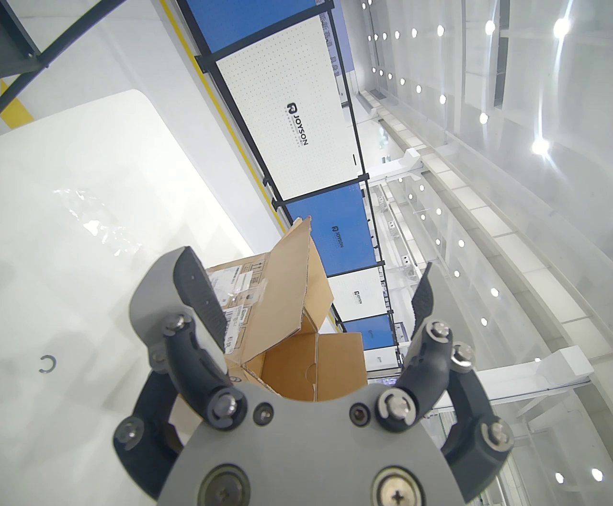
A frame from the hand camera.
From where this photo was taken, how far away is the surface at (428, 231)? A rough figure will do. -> 715 centimeters.
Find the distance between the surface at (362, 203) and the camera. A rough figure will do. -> 279 centimeters.
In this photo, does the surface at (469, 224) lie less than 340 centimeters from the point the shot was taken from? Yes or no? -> No.
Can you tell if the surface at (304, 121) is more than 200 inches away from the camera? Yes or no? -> No.
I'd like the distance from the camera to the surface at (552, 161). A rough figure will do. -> 372 centimeters.
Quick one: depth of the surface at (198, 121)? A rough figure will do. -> 168 centimeters.
